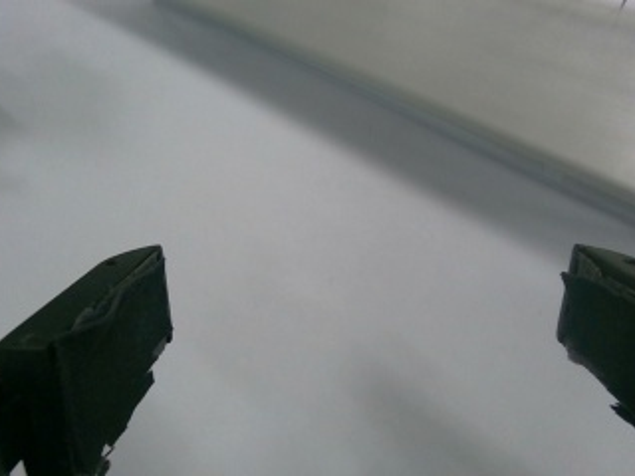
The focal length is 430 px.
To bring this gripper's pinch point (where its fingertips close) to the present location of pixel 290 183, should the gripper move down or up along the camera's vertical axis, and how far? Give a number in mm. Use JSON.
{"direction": "up", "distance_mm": 35}

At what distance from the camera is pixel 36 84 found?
0.299 m

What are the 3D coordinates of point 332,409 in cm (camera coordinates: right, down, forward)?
(0.5, 6.2, 15.5)

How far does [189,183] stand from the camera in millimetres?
230

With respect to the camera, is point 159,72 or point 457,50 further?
point 159,72

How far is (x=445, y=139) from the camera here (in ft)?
0.753

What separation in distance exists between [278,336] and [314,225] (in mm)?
57

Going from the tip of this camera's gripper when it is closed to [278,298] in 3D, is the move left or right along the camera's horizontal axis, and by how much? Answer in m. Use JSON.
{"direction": "left", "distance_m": 0.028}

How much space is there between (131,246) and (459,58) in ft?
0.687

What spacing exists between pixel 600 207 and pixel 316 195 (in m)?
0.131

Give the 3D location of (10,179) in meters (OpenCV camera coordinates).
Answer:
(-0.171, -0.033, 0.243)

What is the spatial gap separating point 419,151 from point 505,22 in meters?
0.121

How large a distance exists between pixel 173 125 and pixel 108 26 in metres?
0.150

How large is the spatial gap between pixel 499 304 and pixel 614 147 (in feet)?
0.321

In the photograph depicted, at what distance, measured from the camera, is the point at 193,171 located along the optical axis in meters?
0.235

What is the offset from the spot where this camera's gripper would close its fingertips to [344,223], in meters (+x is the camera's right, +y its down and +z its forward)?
(0.002, -0.013, 0.092)

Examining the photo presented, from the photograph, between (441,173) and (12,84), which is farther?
(12,84)

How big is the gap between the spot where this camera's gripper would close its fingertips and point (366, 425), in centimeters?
7.1

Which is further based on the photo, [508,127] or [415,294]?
[508,127]

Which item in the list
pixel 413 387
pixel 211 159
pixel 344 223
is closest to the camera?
pixel 413 387

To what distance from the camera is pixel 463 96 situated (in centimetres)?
22.9

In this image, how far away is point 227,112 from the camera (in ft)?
0.864

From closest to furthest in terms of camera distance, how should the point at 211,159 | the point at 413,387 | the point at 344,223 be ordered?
the point at 413,387, the point at 344,223, the point at 211,159

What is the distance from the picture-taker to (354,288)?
0.602ft

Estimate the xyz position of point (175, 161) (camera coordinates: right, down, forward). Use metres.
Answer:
(-0.079, -0.042, 0.241)

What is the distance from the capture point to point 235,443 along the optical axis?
0.152 m

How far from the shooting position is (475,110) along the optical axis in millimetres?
221
